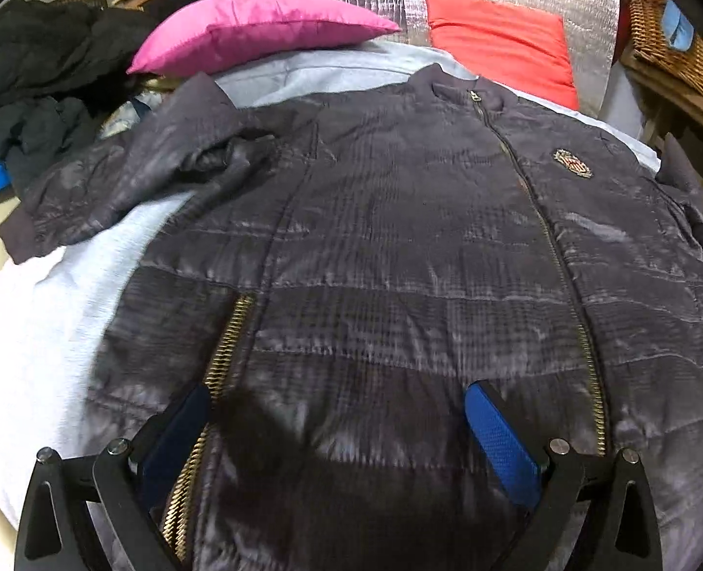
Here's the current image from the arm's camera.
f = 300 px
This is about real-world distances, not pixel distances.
The segment joining the point at <462, 300> and the point at <271, 132> has a length of 19 cm.
The segment joining the point at <132, 401> and the point at <567, 410> has a length of 19 cm.
The segment joining the point at <116, 399> and the point at <144, 110> has a length of 48 cm.
